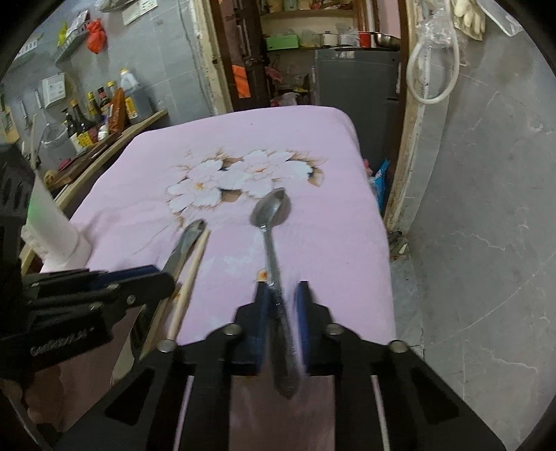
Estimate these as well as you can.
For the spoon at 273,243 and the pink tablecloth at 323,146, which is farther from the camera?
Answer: Comparing the pink tablecloth at 323,146 and the spoon at 273,243, the more distant object is the pink tablecloth.
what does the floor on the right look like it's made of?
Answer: concrete or cement
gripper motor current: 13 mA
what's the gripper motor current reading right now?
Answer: the gripper motor current is 13 mA.
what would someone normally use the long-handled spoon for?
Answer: stirring or scooping food
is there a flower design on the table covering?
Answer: yes, there is
